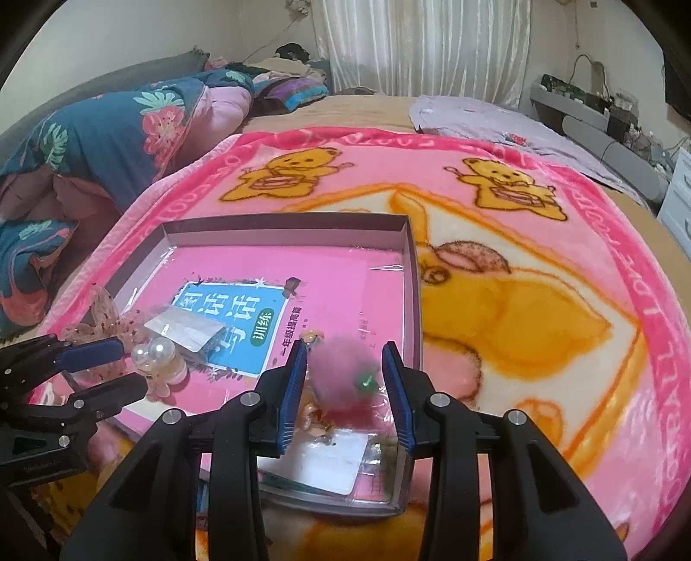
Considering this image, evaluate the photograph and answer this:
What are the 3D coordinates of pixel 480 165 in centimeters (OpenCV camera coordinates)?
(25.5, -21.9, 40.8)

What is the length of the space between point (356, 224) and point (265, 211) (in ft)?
0.48

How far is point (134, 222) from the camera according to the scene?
1.192 feet

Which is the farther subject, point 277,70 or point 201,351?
point 277,70

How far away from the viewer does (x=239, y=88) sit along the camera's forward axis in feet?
2.56

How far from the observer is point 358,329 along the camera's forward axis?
0.629 ft

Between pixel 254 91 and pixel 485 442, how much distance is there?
132.7 cm

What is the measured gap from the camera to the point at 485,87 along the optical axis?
1.71 meters

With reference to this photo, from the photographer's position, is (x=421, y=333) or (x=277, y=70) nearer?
(x=421, y=333)

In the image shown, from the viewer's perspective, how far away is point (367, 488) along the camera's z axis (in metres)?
0.10

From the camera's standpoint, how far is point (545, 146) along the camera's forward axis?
50.2 cm

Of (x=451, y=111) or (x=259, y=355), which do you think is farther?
(x=451, y=111)

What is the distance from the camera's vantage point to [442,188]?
1.125 ft

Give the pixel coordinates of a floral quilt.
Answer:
[108, 143]

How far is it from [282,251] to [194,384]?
15.6cm

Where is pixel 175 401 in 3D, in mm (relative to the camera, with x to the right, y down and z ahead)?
(-124, 88, 153)

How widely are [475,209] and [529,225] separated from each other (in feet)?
0.25

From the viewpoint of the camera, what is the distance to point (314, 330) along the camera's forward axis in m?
0.19
